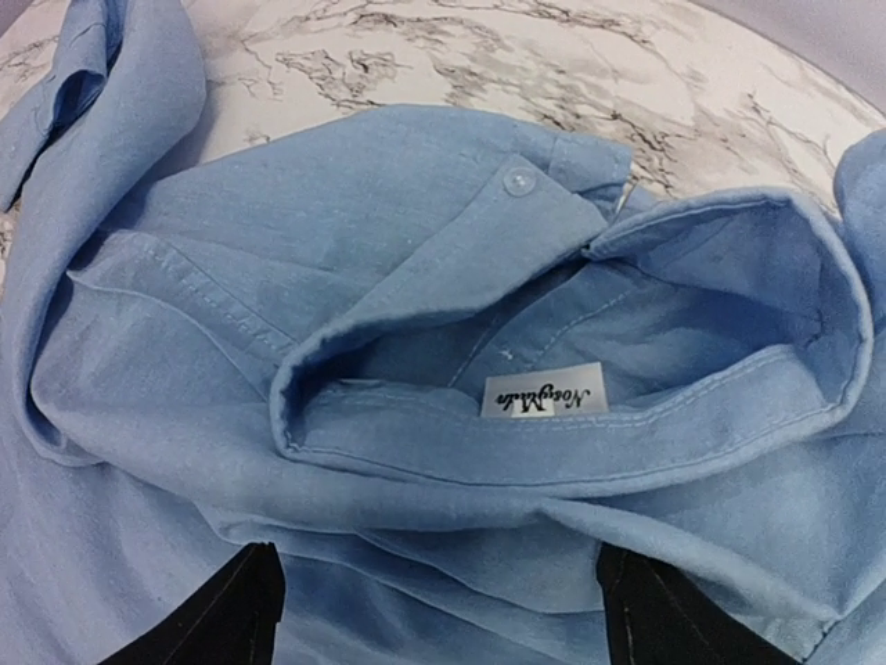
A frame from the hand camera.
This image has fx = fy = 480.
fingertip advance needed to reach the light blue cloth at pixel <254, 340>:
0.060 m
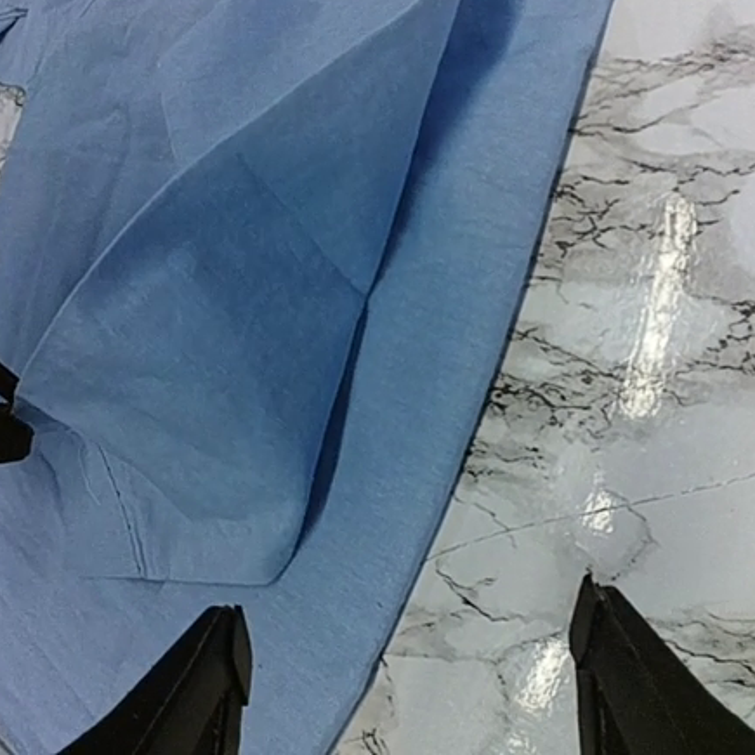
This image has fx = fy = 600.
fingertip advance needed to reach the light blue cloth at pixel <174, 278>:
0.093 m
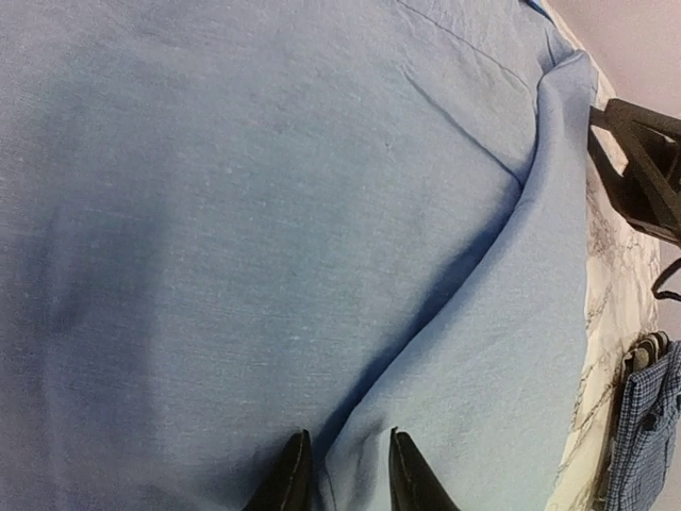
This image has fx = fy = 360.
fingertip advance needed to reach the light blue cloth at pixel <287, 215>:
0.030 m
